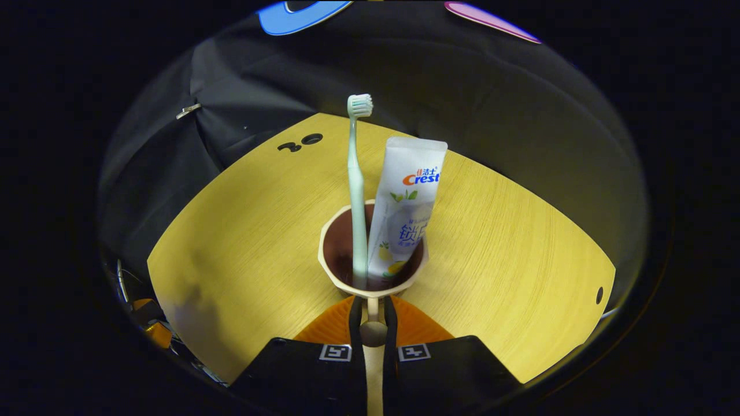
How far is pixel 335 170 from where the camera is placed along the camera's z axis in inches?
12.77

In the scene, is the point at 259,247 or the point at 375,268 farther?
the point at 259,247

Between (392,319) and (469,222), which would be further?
(469,222)

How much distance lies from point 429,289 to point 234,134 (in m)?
0.856

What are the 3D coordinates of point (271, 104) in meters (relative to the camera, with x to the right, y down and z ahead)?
(-0.326, -0.403, 0.448)

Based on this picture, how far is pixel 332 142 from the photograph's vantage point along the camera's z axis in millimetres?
388

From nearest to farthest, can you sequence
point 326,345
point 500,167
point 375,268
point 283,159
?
point 326,345, point 375,268, point 500,167, point 283,159

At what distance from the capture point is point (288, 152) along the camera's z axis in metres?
0.384

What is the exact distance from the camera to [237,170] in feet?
1.204

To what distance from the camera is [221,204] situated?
0.296 m

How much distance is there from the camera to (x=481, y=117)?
0.718 ft

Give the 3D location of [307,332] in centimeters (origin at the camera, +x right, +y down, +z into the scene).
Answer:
(-3.6, 7.7, 8.0)

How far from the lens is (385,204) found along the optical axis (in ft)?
0.350

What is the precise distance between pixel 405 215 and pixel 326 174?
0.821 ft

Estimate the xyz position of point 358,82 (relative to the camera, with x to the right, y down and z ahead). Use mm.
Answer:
(-27, -316, 306)

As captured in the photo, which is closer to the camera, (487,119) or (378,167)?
(487,119)

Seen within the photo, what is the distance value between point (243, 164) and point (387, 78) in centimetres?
40.6

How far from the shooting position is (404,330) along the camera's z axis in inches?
3.25

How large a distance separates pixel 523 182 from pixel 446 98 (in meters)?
0.228

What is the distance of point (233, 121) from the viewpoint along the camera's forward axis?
0.483 m

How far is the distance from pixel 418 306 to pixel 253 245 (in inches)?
9.63

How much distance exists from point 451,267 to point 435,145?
174mm

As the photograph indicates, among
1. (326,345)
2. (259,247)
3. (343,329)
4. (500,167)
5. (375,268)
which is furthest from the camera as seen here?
(500,167)
